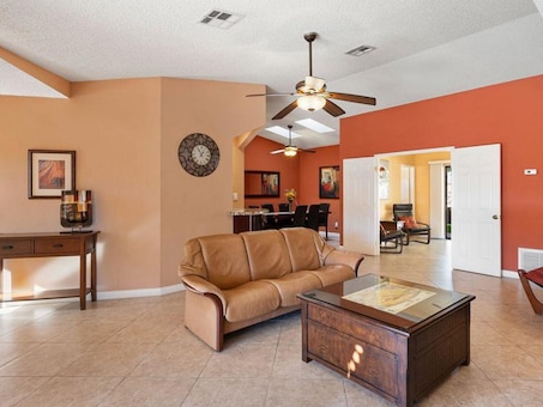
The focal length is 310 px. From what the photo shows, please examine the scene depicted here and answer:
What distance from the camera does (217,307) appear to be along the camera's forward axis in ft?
8.90

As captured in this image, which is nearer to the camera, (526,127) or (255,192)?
(526,127)

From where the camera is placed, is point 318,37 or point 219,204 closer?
point 318,37

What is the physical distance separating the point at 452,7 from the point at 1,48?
4432mm

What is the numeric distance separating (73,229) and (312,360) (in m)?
3.36

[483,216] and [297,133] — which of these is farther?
[297,133]

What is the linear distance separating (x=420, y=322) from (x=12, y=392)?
277 cm

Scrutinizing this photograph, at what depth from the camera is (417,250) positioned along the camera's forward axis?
22.5 ft

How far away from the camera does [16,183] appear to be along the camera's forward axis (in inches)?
168

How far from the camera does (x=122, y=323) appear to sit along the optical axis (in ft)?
11.5

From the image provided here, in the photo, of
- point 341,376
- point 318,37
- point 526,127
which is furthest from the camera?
point 526,127

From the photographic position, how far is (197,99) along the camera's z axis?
4.60m

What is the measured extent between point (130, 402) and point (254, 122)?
3.83m

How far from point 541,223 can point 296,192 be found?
755cm

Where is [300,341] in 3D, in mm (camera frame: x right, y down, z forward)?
(279, 1246, 2880)

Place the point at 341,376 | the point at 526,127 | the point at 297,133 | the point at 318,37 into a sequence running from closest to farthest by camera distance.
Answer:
the point at 341,376, the point at 318,37, the point at 526,127, the point at 297,133

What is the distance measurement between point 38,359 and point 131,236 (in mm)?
1767

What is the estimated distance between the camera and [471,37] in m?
3.39

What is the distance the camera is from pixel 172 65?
4.03m

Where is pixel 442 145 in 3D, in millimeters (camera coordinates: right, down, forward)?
(2996, -1017, 5120)

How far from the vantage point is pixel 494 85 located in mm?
4435

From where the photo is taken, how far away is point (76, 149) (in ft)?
14.3

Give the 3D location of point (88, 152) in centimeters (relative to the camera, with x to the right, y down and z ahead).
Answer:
(-233, -67, 437)
